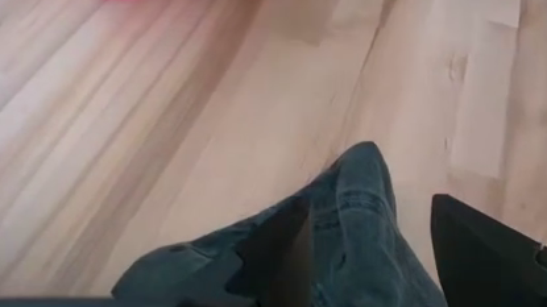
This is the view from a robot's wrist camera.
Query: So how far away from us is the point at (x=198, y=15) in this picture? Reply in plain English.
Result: Roughly 42.1 cm.
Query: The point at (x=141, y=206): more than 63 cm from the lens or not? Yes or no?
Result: no
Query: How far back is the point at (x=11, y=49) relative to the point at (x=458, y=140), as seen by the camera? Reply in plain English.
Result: That's about 6.2 cm.
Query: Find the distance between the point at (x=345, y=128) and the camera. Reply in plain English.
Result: That's 34.8 cm.
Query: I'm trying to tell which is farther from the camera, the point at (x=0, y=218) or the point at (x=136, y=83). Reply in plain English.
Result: The point at (x=136, y=83) is further away.
